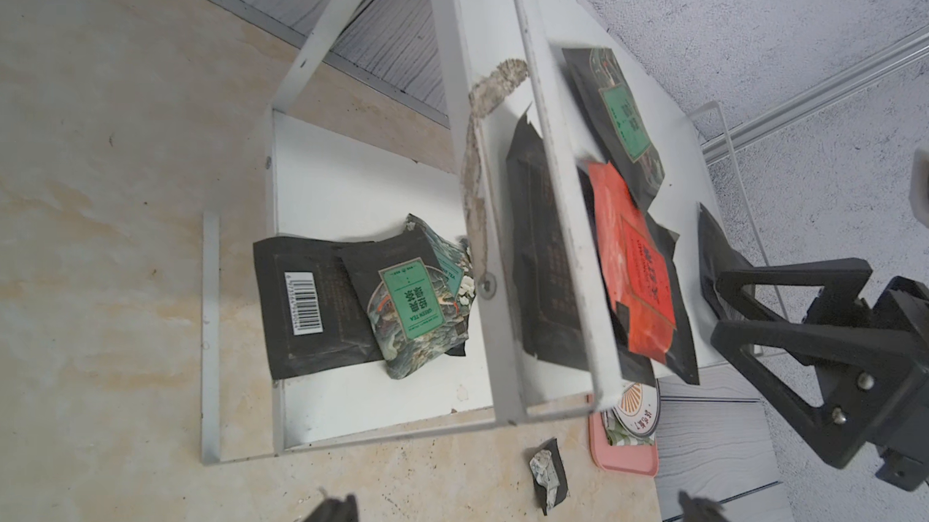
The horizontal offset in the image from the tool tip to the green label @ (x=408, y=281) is 0.066 m left.
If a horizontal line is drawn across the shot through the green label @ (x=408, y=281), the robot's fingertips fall below it.
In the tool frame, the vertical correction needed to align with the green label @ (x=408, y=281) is 0.045 m down.
